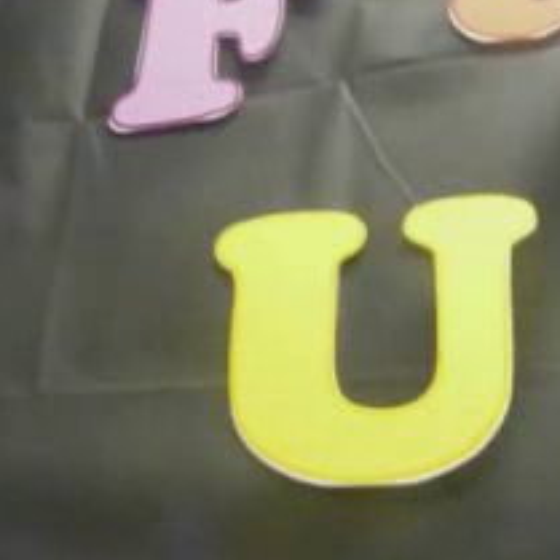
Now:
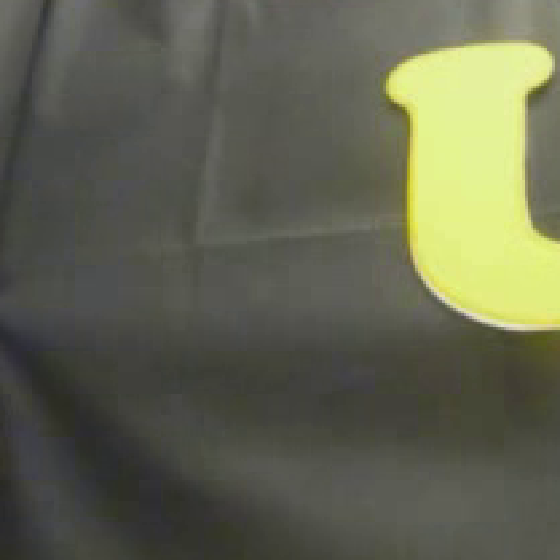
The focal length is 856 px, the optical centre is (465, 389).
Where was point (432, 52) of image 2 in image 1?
[258, 217]
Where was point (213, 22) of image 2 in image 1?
[63, 169]
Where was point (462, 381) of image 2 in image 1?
[277, 523]
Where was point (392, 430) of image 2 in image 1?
out of view
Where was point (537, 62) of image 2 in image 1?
[351, 233]
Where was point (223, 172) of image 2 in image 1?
[64, 320]
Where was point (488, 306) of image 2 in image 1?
[298, 464]
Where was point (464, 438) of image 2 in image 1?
out of view
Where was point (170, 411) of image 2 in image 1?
[14, 542]
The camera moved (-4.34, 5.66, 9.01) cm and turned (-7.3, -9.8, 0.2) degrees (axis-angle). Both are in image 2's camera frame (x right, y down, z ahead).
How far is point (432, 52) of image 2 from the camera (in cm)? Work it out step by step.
In image 1: (258, 217)
Lens distortion: too large to triangulate
Depth: about 84.0 cm
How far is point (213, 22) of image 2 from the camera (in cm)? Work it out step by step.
In image 1: (63, 169)
Lens distortion: too large to triangulate
Depth: about 92.2 cm
